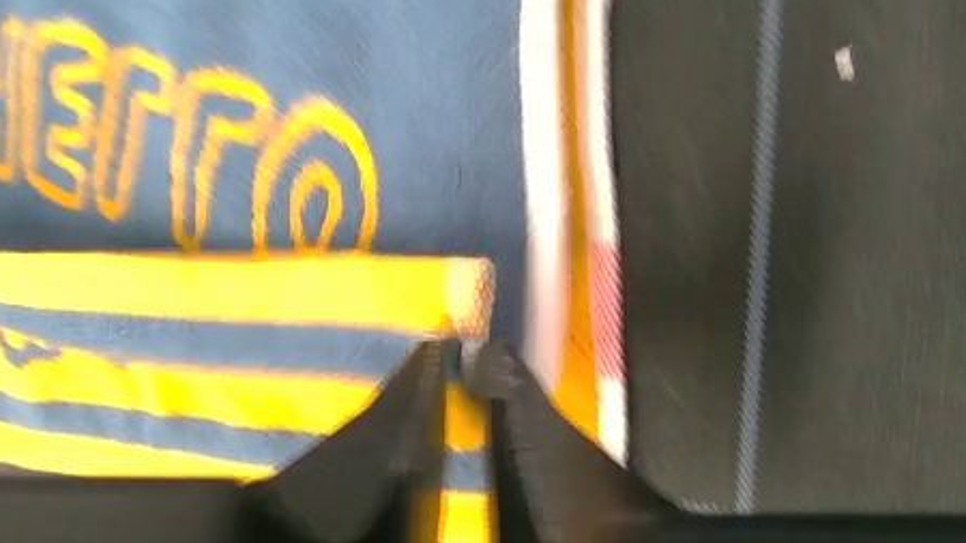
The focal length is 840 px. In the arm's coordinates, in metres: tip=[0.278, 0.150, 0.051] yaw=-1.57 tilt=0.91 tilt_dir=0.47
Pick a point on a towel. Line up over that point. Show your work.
Towel: at (213, 22)
Going straight down, the gripper lands at: (462, 370)
Error right in the image ≈ -0.086 m
Error up in the image ≈ 0.073 m
Image right, in the arm's axes = (cos(yaw), sin(yaw)) = (cos(-1.57), sin(-1.57)) = (0.001, -1.000)
Image up, in the arm's axes = (-sin(yaw), cos(yaw)) = (1.000, 0.001)
Move = error right · image right + error up · image up = -0.086 · (0.001, -1.000) + 0.073 · (1.000, 0.001) = (0.073, 0.086) m
Goal = tip + move = (0.278, 0.150) + (0.073, 0.086) = (0.351, 0.236) m
Length of the move = √(0.073² + 0.086²) = 0.113 m
Lined up to begin with (within 0.02 m)? 0.113 ≥ 0.02, so no
